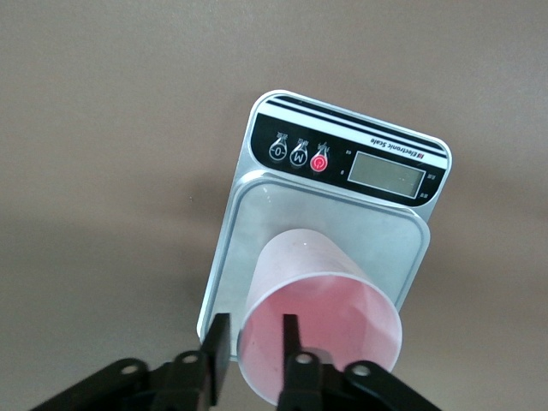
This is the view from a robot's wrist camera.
what is the distance from camera to point 181,278 minus the distance to the cup at pixel 317,318
A: 1 inch
B: 2 inches
Answer: B
How far off is point 366,98 from whoever took this picture?
A: 9 inches
B: 4 inches
C: 20 inches
D: 2 inches
Answer: A
depth of point 514,80
A: 9 inches
B: 6 inches
C: 14 inches
Answer: A
Checking: how far is point 16,283 from my camera right now?
A: 6 inches
B: 10 inches
Answer: B
How far away does point 242,202 sit from the point where this was shot?
A: 9 inches
B: 19 inches
Answer: A
